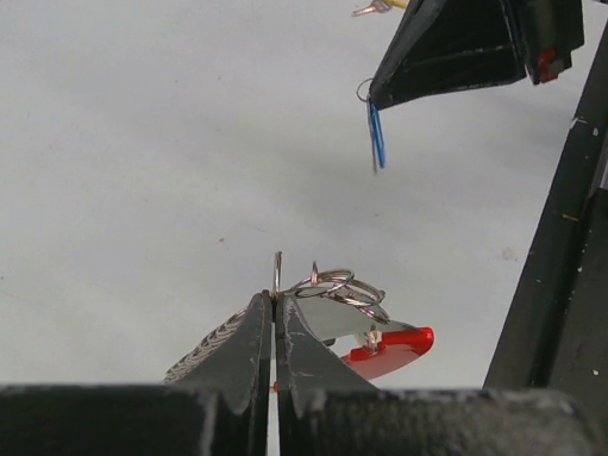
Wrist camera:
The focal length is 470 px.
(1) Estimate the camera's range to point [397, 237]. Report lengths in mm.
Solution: ~428 millimetres.
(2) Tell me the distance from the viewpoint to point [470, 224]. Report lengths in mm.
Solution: ~438 millimetres.
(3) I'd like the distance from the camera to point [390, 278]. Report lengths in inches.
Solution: ~16 inches.
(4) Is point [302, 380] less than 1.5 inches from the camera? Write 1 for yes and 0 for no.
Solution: 0
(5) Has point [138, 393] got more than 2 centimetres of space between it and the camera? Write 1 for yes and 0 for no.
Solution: 1
